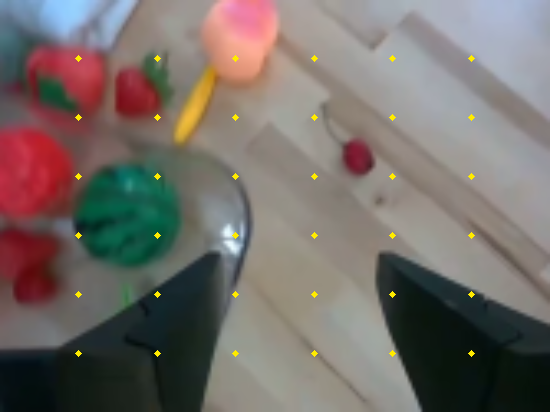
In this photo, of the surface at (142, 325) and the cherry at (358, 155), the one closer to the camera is the surface at (142, 325).
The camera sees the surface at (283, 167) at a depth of 10.2 inches.
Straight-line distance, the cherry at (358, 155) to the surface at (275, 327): 5.0 inches.
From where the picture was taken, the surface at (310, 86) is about 10.4 inches away.
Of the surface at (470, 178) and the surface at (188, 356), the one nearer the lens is the surface at (188, 356).
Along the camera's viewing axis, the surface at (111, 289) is 9.9 inches out.
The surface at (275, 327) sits 9.8 inches from the camera.
